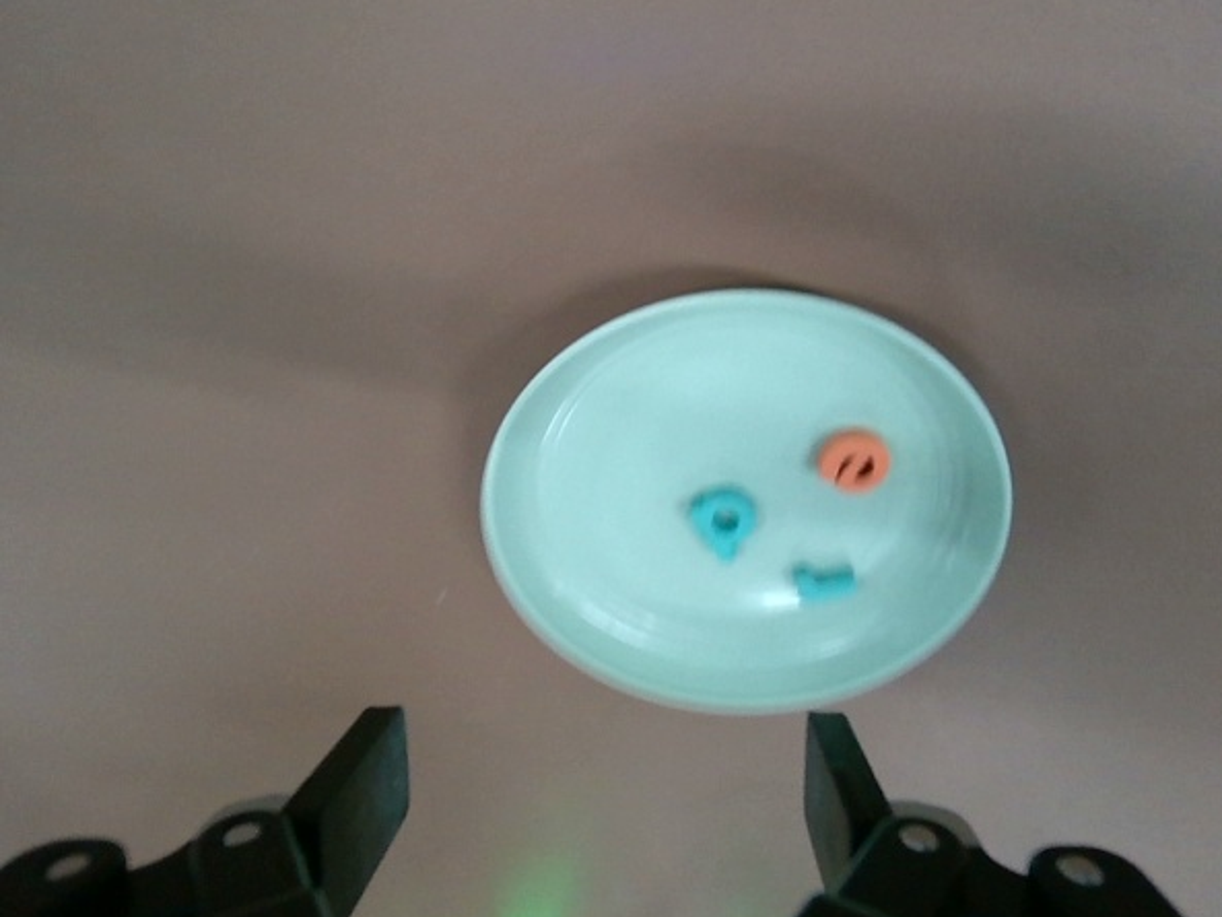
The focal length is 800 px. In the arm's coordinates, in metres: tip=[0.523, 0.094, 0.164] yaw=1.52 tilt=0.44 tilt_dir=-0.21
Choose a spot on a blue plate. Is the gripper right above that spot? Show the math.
Blue plate: at (697, 398)
Spot straight below the gripper: (661, 389)
Error right in the picture ≈ 0.013 m
Error up in the picture ≈ -0.004 m
Picture right, in the arm's axes = (cos(yaw), sin(yaw)) = (cos(1.52), sin(1.52)) = (0.051, 0.999)
Picture up, in the arm's axes = (-sin(yaw), cos(yaw)) = (-0.999, 0.051)
Move = error right × picture right + error up × picture up = 0.013 × (0.051, 0.999) + (-0.004) × (-0.999, 0.051) = (0.005, 0.013) m
Target = tip + move = (0.523, 0.094) + (0.005, 0.013) = (0.528, 0.107) m
Distance to move = √(0.005² + 0.013²) = 0.014 m
Lined up (within 0.02 m)? 0.014 < 0.02, so yes
